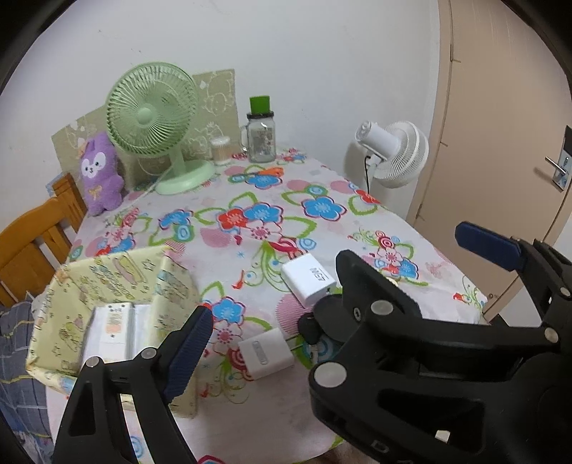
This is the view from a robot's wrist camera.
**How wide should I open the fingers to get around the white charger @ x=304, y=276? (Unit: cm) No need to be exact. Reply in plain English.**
From the image, the width of the white charger @ x=304, y=276 is estimated at 5 cm.

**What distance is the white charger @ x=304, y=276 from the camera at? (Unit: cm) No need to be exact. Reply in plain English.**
Measured from the camera, the white charger @ x=304, y=276 is 26 cm away.

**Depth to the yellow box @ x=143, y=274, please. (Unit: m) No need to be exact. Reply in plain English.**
Measured from the camera, the yellow box @ x=143, y=274 is 0.21 m away.

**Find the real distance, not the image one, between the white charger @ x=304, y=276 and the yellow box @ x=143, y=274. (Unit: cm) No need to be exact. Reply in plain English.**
The real-world distance between the white charger @ x=304, y=276 and the yellow box @ x=143, y=274 is approximately 19 cm.

